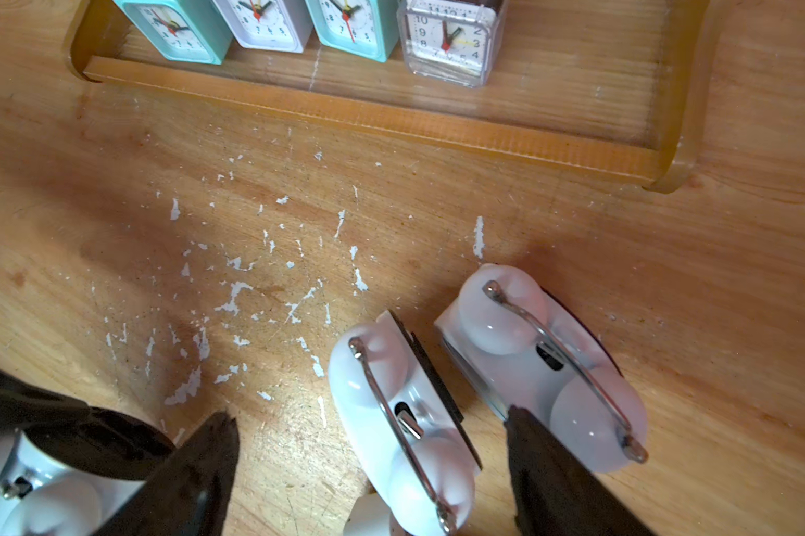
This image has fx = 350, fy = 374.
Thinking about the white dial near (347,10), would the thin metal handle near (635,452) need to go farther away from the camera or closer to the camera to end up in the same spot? farther
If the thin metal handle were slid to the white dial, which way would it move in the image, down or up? up
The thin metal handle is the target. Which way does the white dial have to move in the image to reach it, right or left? right
